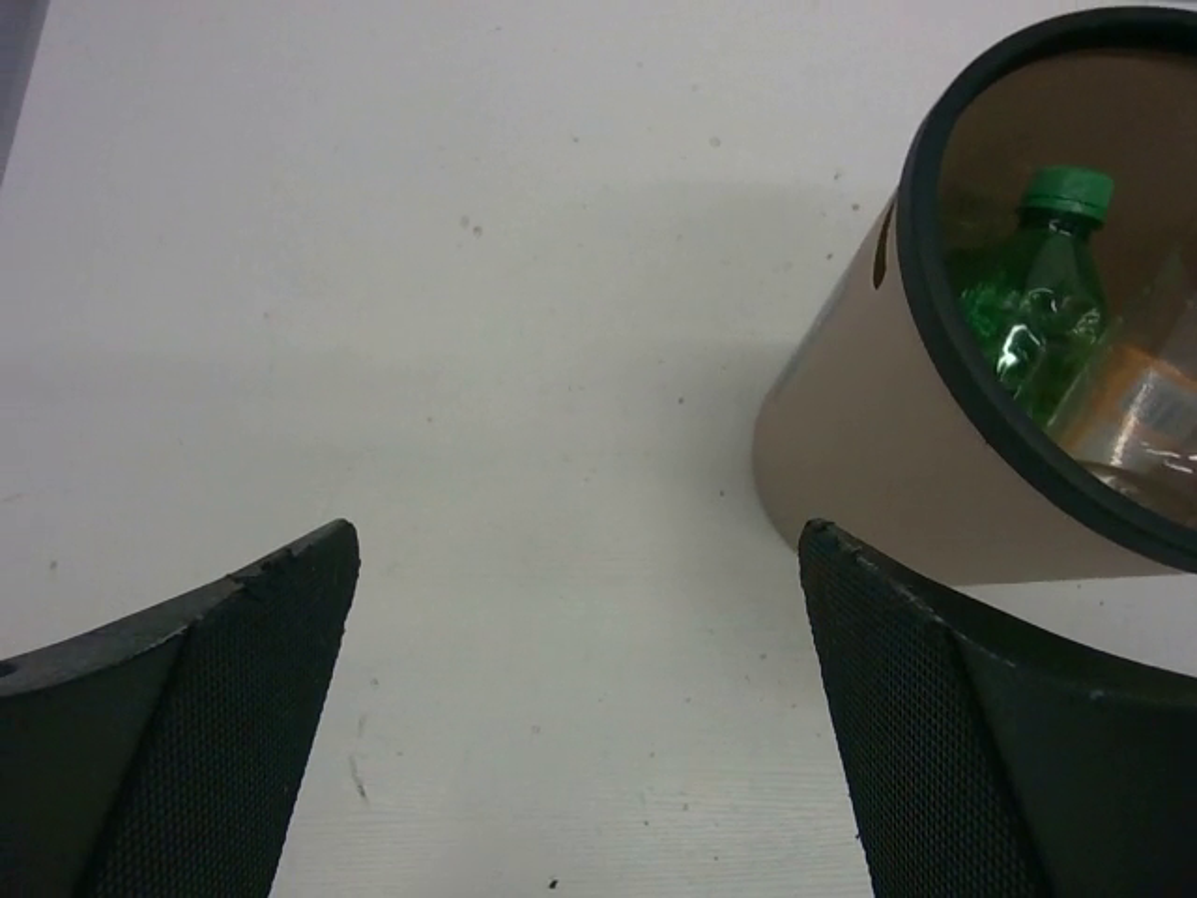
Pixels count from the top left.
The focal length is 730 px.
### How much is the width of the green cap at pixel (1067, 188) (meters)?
Probably around 0.017 meters.

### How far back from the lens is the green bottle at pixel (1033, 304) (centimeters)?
Estimated at 28.0 centimeters.

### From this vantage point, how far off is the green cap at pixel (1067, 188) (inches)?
Around 11.0 inches.

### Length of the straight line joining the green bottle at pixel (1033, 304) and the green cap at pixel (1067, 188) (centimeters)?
4.7 centimeters or so.

